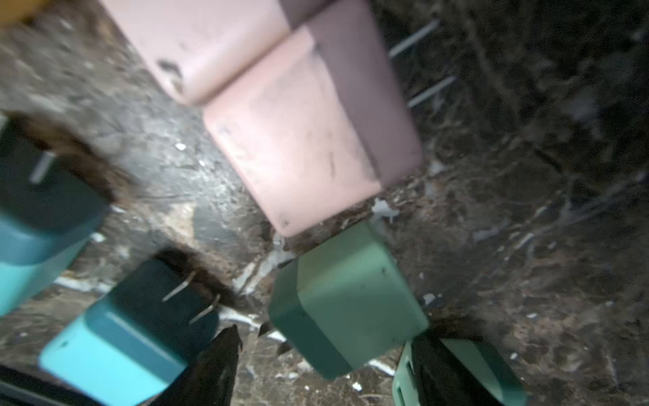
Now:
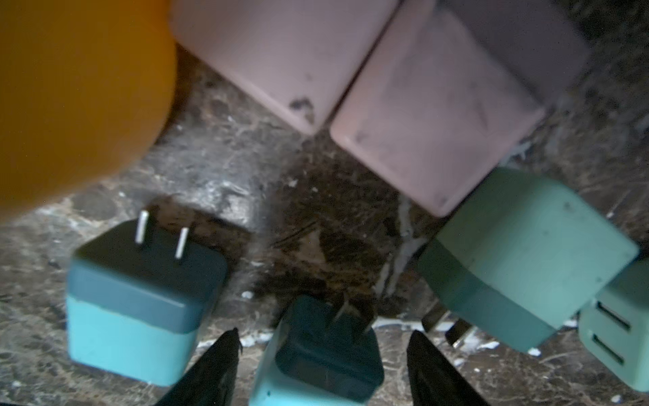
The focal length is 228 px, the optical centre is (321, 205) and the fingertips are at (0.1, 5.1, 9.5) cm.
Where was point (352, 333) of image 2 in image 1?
[189, 315]
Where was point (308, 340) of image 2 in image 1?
[127, 304]
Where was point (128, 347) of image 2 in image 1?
out of view
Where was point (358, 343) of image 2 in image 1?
[191, 326]
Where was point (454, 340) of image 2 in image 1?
[282, 351]
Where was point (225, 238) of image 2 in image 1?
[88, 166]
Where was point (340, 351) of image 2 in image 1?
[162, 325]
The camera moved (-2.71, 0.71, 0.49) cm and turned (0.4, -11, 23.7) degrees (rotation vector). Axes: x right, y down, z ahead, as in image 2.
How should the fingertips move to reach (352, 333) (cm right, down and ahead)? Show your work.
In image 1: (189, 315)
Lens distortion: small
Corrected for the turn = (189, 315) rotated by (-0.4, 11, -23.7) degrees = (291, 342)
Parallax in x = 291 - 352 = -61 px
Pixels from centre = 291 - 321 = -30 px
Depth = (focal length * move right - pixels from centre * move ahead) / parallax = (228 * (-2.71) - (-30) * 0.49) / (-61) = (-617.88 - (-14.7)) / (-61) = -603.18 / (-61) = 9.9 cm
Right of the camera: about 1.4 cm
Down from the camera: about 5.2 cm
From the fingertips = (right, down, depth) - fingertips = (1.4, 5.2, 9.9) - (0.1, 5.1, 9.5) = (1.3, 0.1, 0.4) cm
Is that point where the fingertips would close? yes
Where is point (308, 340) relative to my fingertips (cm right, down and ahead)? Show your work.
In image 1: (127, 304)
Lens distortion: small
Corrected for the turn = (127, 304) rotated by (-0.4, 11, -23.7) degrees = (239, 349)
Parallax in x = 239 - 308 = -69 px
Pixels from centre = 239 - 321 = -82 px
Depth = (focal length * move right - pixels from centre * move ahead) / parallax = (228 * (-2.71) - (-82) * 0.49) / (-69) = (-617.88 - (-40.18)) / (-69) = -577.7 / (-69) = 8.4 cm
Right of the camera: about -0.5 cm
Down from the camera: about 4.6 cm
From the fingertips = (right, down, depth) - fingertips = (-0.5, 4.6, 8.4) - (0.1, 5.1, 9.5) = (-0.6, -0.5, -1.1) cm
Is that point where the fingertips would close? yes
